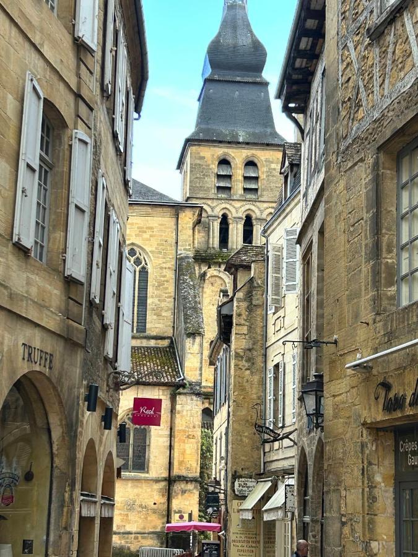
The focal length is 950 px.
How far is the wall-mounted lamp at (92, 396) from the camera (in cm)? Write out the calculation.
Edges: (93, 383), (89, 412)
True span ~ 37.2 cm
Span in the image = sqrt((93 - 89)**2 + (412 - 383)**2) = 29 px
Distance = focal length * true span / span in the image = 950 * 37.2 / 29 = 1218.6 cm
